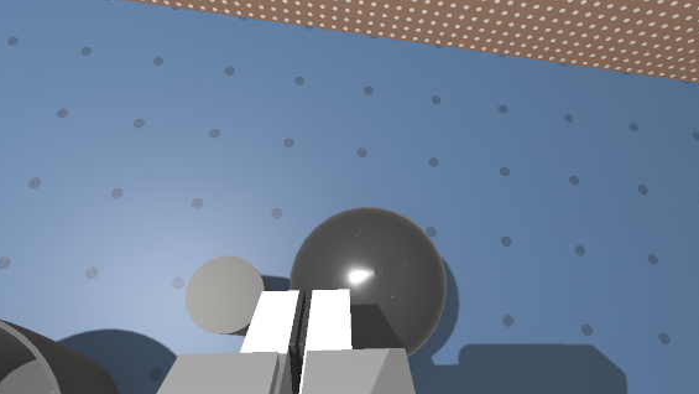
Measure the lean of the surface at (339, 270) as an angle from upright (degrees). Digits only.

67

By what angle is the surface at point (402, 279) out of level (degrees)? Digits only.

16

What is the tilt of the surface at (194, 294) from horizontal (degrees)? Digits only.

0

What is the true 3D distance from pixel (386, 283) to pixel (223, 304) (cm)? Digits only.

6.4

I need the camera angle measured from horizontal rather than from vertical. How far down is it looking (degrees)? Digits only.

70

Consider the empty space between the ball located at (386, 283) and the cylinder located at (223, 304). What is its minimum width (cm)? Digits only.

0.9

